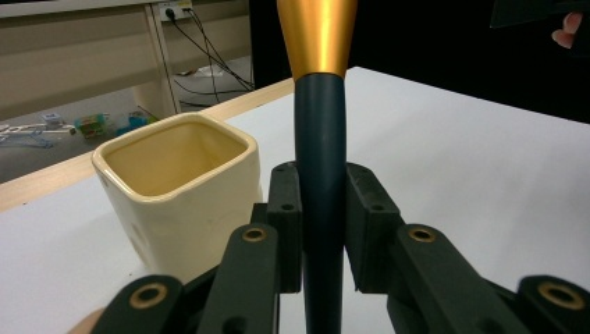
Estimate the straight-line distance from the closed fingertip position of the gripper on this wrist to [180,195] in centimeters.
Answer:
8.1

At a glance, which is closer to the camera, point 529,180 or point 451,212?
point 451,212

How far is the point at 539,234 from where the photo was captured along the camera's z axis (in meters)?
0.277

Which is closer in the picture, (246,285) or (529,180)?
(246,285)

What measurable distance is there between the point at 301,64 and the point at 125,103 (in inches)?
90.29

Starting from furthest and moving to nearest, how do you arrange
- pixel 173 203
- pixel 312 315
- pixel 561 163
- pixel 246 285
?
1. pixel 561 163
2. pixel 173 203
3. pixel 312 315
4. pixel 246 285

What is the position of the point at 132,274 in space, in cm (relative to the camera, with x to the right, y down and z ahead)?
(-12.9, 8.6, 23.9)

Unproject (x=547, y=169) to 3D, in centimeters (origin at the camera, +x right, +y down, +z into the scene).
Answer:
(30.4, 0.2, 36.1)

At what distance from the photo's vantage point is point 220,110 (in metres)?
0.527

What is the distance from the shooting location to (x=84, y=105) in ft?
6.503

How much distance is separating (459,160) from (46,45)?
150.0cm

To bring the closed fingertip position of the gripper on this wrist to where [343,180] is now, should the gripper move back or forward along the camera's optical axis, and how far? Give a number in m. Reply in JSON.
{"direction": "back", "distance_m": 0.023}

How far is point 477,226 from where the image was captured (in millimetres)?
287

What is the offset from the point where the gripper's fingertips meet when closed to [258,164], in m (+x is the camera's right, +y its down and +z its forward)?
(-0.034, -0.009, 0.083)

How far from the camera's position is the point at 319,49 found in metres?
0.083

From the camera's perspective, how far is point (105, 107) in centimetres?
197.2

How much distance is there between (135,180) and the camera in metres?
0.213

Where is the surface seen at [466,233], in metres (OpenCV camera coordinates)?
(0.160, 0.061, 0.279)

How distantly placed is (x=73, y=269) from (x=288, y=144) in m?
0.262

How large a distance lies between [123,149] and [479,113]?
1.652ft

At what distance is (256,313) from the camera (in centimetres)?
4.8

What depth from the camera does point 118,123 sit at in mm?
1814

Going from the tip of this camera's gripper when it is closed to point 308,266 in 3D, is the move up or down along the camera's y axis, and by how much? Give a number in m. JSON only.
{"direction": "down", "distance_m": 0.024}

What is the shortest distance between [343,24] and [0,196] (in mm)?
438

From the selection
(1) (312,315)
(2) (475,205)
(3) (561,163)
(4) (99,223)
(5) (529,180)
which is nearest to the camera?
(1) (312,315)

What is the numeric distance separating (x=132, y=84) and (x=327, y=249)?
1663 millimetres

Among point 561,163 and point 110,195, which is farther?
point 561,163
